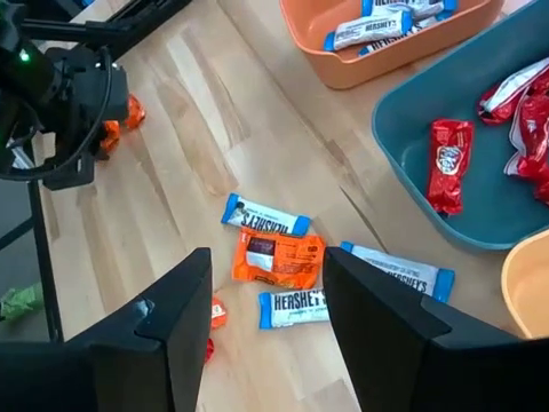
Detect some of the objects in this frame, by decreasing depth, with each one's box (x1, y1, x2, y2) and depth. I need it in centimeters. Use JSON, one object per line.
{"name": "light orange plastic bin", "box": [280, 0, 504, 89], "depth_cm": 43.8}
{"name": "blue white chocolate bar", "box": [221, 193, 310, 236], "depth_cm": 39.3}
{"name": "blue white chocolate bar", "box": [324, 11, 413, 52], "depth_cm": 38.9}
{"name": "orange candy wrapper", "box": [232, 228, 325, 290], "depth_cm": 34.8}
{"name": "blue white chocolate bar", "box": [258, 288, 329, 330], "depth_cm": 33.6}
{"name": "red candy wrapper", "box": [427, 119, 475, 214], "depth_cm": 32.1}

